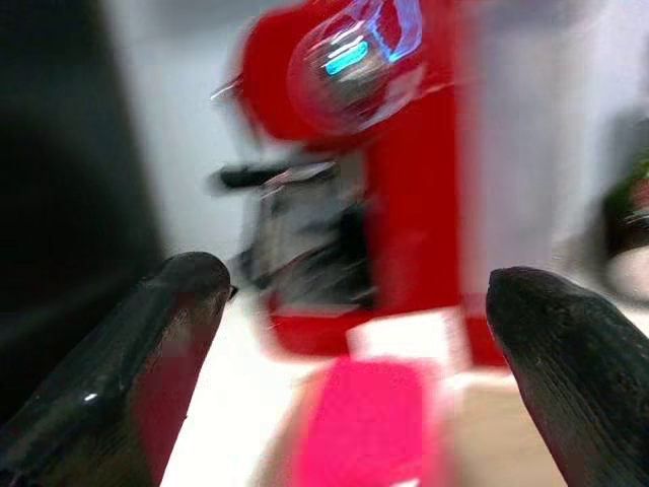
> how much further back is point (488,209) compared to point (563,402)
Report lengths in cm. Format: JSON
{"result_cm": 21}
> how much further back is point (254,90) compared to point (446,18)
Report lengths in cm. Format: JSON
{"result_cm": 5}
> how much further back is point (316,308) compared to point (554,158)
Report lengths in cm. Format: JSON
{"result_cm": 7}
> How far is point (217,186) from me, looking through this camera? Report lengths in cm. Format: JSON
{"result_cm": 43}
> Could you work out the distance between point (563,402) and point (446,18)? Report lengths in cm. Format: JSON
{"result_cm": 24}
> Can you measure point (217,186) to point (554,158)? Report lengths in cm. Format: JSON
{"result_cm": 31}
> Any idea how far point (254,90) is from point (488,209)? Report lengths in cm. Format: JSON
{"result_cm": 19}
